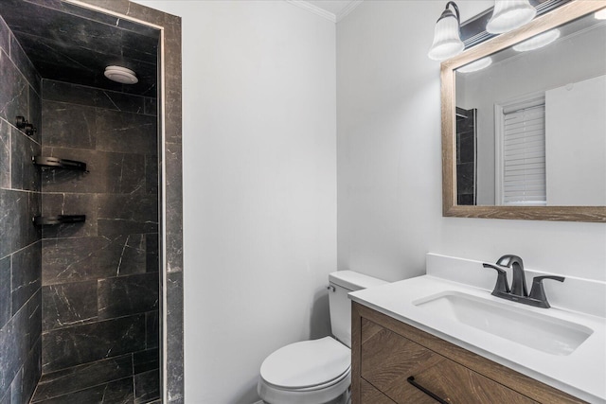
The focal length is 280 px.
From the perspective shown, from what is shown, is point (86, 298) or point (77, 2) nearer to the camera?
point (77, 2)

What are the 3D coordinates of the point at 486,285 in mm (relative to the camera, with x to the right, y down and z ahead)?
(734, 334, 1140)

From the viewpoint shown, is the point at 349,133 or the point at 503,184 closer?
the point at 503,184

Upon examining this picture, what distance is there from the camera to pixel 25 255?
1.61m

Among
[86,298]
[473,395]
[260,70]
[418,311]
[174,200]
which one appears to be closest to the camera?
[473,395]

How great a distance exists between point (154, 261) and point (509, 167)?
7.92 feet

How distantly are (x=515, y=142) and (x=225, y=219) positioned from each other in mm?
1347

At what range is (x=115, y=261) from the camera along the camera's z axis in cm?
217

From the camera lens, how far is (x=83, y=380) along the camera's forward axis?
1.87 m

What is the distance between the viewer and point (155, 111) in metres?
2.35

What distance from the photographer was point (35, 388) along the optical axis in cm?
177

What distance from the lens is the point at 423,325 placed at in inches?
32.5

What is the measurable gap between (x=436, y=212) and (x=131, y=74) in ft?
6.60

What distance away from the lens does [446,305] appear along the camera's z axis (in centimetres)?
114

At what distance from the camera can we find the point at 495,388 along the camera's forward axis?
0.68 meters

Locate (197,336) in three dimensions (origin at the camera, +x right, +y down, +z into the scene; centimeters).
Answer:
(-54, 68, 145)

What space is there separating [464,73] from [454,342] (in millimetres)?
1109

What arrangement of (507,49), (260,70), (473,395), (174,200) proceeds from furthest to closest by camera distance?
(260,70)
(174,200)
(507,49)
(473,395)

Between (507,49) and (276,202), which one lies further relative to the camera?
(276,202)

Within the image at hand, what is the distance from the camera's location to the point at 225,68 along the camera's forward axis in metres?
1.52

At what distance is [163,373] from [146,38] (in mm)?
1650

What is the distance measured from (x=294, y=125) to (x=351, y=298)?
1.12 meters

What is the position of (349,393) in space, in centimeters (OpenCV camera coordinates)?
(24, 98, 146)
